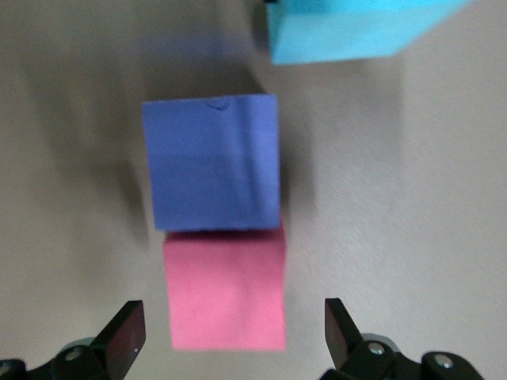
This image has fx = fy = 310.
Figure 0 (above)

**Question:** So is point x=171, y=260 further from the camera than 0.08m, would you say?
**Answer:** Yes

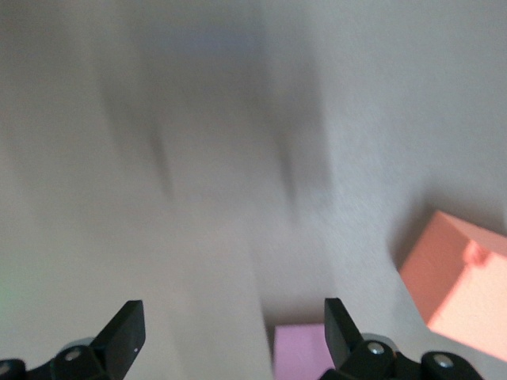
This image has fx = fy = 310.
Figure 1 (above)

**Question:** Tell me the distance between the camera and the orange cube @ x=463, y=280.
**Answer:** 0.175m

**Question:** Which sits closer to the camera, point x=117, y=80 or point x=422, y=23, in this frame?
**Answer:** Point x=422, y=23

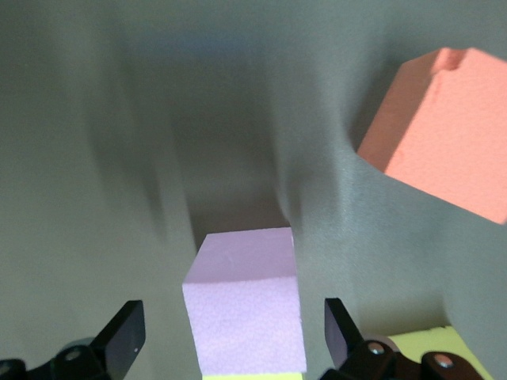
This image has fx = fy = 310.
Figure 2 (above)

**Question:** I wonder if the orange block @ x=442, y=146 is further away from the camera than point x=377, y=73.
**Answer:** No

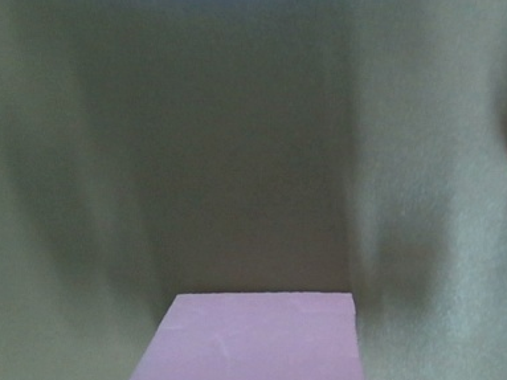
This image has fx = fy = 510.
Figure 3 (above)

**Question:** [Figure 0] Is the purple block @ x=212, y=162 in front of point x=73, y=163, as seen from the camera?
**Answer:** Yes

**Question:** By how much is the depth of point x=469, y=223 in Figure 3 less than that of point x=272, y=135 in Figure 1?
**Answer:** 0.068m

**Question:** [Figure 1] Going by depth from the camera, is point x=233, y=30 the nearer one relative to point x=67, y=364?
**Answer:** No

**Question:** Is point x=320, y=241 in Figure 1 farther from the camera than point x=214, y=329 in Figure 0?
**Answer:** Yes

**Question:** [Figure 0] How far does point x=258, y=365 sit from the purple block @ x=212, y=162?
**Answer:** 0.172m

